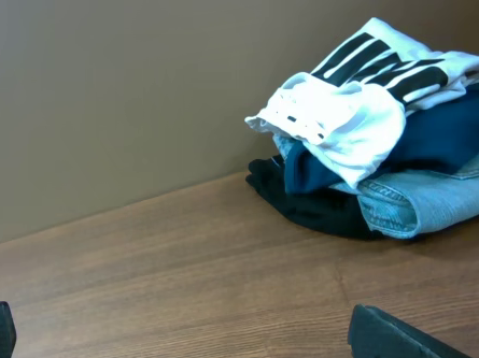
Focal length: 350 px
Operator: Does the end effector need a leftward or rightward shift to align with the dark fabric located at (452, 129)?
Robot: right
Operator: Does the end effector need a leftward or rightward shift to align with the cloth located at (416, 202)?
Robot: right
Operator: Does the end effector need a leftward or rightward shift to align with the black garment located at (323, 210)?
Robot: right
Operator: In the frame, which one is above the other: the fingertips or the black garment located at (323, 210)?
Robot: the black garment located at (323, 210)
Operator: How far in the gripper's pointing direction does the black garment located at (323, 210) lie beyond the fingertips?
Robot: 26.4 centimetres
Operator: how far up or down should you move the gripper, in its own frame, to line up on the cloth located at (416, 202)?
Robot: down: 6.2 centimetres
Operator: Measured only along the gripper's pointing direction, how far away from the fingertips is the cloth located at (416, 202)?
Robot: 20.1 centimetres
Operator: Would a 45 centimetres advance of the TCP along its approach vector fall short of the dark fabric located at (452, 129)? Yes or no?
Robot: no
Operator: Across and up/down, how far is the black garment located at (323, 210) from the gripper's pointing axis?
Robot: right: 14.3 centimetres, then down: 10.2 centimetres
